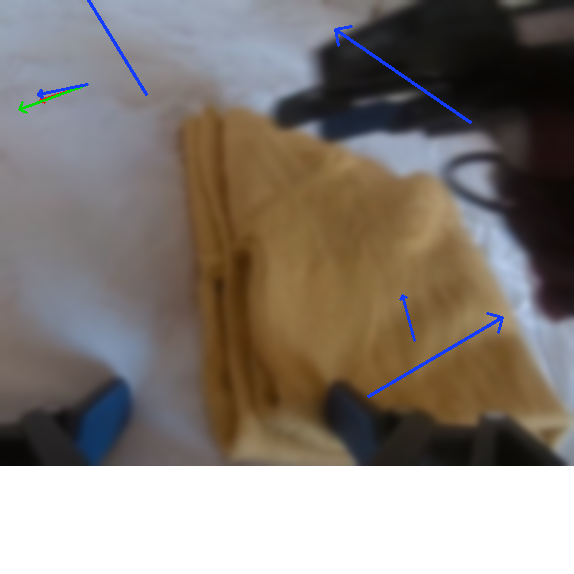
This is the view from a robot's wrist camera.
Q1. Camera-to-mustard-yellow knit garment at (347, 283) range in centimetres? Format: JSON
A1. {"answer_cm": 17.0}

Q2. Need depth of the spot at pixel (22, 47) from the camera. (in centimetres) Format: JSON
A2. {"answer_cm": 29.4}

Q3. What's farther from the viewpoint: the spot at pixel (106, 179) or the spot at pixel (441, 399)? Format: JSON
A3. {"answer": "spot at pixel (106, 179)"}

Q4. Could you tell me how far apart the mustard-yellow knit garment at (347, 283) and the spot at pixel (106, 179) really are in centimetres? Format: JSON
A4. {"answer_cm": 12.8}

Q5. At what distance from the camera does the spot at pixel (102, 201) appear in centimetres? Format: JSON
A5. {"answer_cm": 18.3}

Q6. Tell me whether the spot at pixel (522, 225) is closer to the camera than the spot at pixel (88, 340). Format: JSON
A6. {"answer": false}

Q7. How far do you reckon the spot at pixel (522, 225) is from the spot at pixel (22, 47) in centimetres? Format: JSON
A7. {"answer_cm": 39.1}

